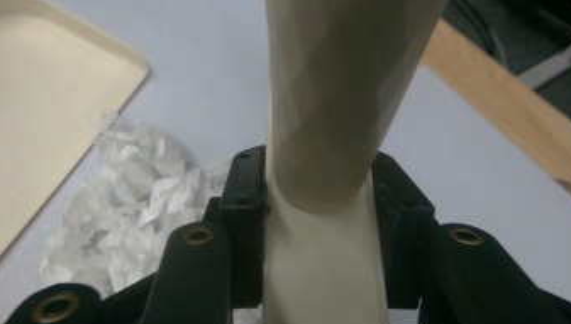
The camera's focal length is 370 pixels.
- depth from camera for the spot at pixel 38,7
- 26.5 cm
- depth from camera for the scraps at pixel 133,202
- 19.6 cm
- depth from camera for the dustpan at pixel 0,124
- 21.3 cm
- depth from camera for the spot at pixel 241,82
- 26.2 cm
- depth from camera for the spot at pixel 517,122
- 31.6 cm
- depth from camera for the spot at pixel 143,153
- 21.1 cm
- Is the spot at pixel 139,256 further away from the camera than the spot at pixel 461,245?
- Yes
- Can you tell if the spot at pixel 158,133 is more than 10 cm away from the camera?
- Yes
